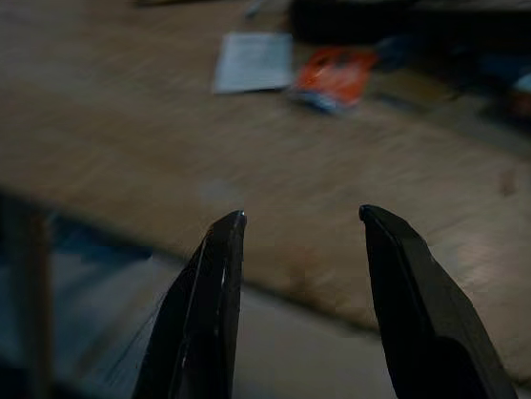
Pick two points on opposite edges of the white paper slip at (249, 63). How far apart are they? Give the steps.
Physical size ≈ 6.0 cm
Edge pixels: (217, 63), (291, 63)
Size in the image = 291 − 217 = 74 px
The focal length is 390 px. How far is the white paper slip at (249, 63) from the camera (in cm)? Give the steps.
Depth = focal length × physical size ÷ size in the image = 390 × 6.0 ÷ 74 = 31.6 cm
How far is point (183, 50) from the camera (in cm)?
35.1
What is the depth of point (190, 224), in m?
0.184
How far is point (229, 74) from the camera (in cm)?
30.5
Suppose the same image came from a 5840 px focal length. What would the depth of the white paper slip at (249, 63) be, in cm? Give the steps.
Depth = focal length × physical size ÷ size in the image = 5840 × 6.0 ÷ 74 = 473.5 cm
